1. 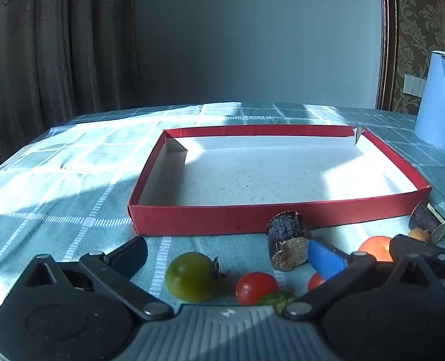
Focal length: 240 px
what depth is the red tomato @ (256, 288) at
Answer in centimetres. 14.0 centimetres
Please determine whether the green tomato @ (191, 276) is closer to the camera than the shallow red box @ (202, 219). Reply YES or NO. YES
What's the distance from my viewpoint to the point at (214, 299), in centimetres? 15.4 centimetres
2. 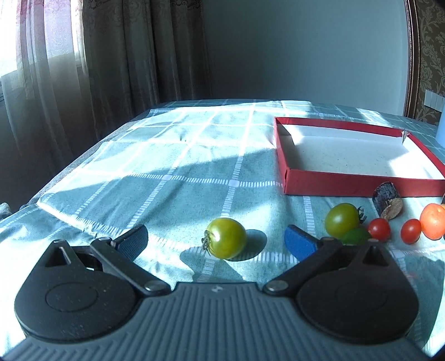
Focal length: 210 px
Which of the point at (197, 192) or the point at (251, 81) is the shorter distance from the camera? The point at (197, 192)
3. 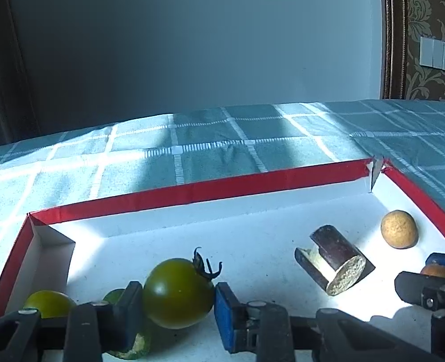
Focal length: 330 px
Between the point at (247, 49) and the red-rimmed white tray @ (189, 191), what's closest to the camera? The red-rimmed white tray @ (189, 191)
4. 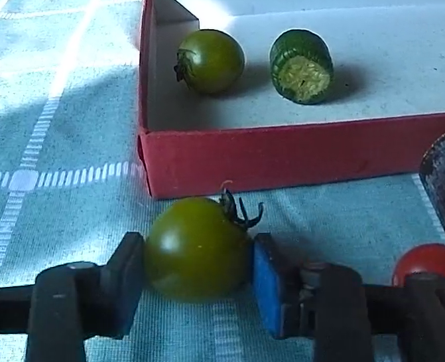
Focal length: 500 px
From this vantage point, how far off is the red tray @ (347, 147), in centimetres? 19.3 centimetres
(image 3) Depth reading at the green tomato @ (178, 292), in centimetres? 13.5 centimetres
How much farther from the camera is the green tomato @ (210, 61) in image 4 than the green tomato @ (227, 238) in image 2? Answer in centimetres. 9.3 centimetres
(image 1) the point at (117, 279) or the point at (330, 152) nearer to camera The point at (117, 279)
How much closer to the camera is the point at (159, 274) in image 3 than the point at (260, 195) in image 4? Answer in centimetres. 6.6 centimetres
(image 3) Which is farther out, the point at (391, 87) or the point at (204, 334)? The point at (391, 87)
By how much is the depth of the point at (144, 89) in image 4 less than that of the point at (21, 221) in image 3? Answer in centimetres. 6.9 centimetres
